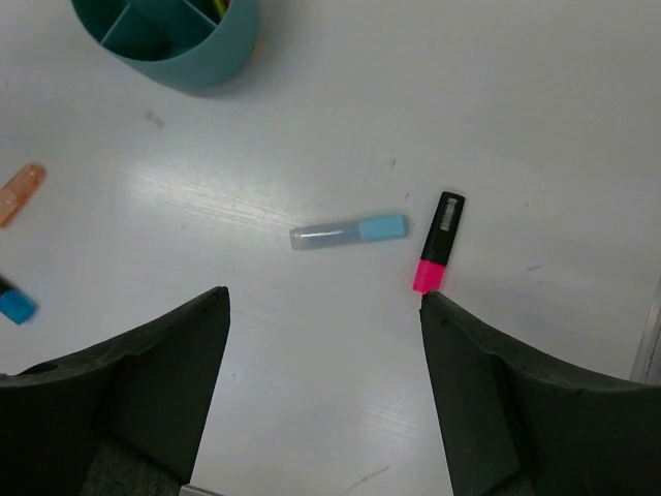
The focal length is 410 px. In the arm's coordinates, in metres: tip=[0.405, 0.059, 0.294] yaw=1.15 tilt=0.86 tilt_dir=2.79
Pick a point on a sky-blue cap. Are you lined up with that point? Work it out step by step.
Sky-blue cap: pixel (382, 227)
Spot straight below the gripper: (356, 260)
Error right in the picture ≈ 0.027 m
Error up in the picture ≈ 0.033 m
Picture right, in the arm's axes = (cos(yaw), sin(yaw)) = (cos(1.15), sin(1.15)) = (0.408, 0.913)
Picture up, in the arm's axes = (-sin(yaw), cos(yaw)) = (-0.913, 0.408)
Move = error right · picture right + error up · picture up = 0.027 · (0.408, 0.913) + 0.033 · (-0.913, 0.408) = (-0.019, 0.038) m
New position = tip + move = (0.405, 0.059) + (-0.019, 0.038) = (0.386, 0.097) m
Distance to move = √((-0.019)² + 0.038²) = 0.042 m
Lined up (within 0.02 m)? 0.042 ≥ 0.02, so no
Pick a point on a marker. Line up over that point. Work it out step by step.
Marker: pixel (435, 257)
Spot straight below the gripper: (356, 260)
Error right in the picture ≈ 0.079 m
Error up in the picture ≈ 0.004 m
Picture right, in the arm's axes = (cos(yaw), sin(yaw)) = (cos(1.15), sin(1.15)) = (0.408, 0.913)
Picture up, in the arm's axes = (-sin(yaw), cos(yaw)) = (-0.913, 0.408)
Move = error right · picture right + error up · picture up = 0.079 · (0.408, 0.913) + 0.004 · (-0.913, 0.408) = (0.029, 0.074) m
New position = tip + move = (0.405, 0.059) + (0.029, 0.074) = (0.434, 0.133) m
Distance to move = √(0.029² + 0.074²) = 0.079 m
Lined up already (within 0.02 m)? 0.079 ≥ 0.02, so no
